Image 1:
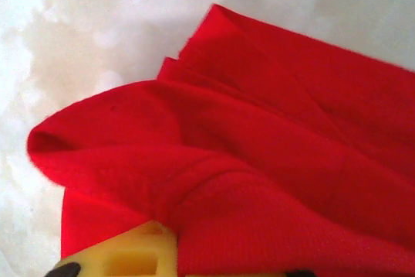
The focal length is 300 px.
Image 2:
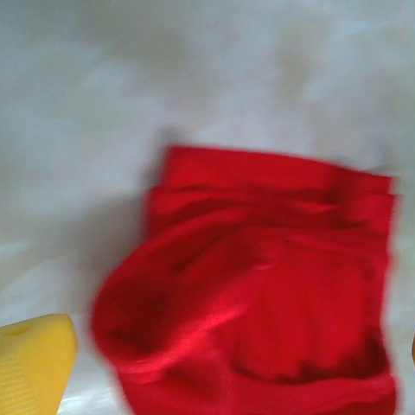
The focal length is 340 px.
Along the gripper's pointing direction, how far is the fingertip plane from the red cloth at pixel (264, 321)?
About 8.9 centimetres.
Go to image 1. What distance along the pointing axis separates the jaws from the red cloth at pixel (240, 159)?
About 1.4 centimetres.
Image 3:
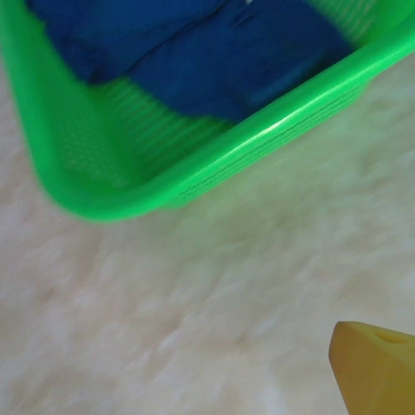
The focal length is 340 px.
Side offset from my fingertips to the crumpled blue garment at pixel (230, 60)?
5.7 centimetres right.
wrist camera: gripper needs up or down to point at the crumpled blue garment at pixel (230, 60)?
Up.
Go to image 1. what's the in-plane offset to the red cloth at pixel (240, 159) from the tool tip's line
2.0 centimetres right; 1.7 centimetres up.
